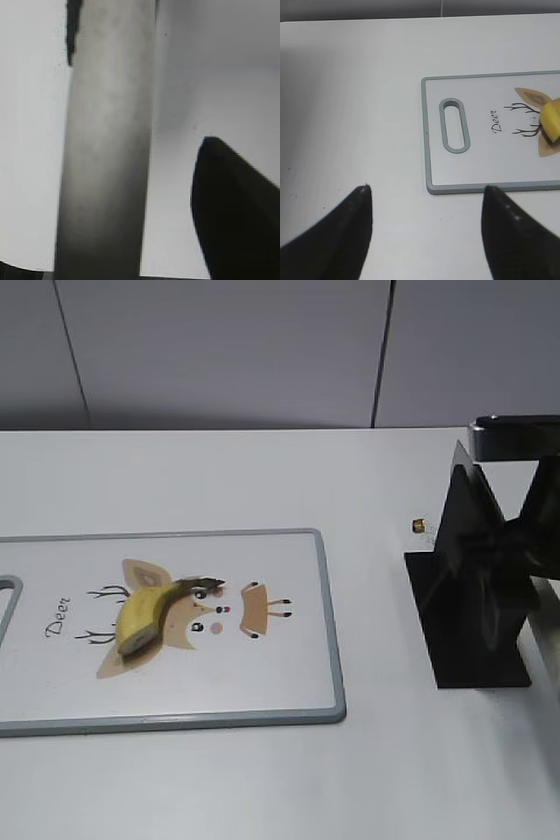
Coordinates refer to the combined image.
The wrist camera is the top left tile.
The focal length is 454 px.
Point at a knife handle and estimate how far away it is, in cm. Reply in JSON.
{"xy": [111, 61], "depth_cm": 8.0}
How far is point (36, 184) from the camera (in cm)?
26.4
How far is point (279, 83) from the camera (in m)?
0.235
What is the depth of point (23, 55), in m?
0.231
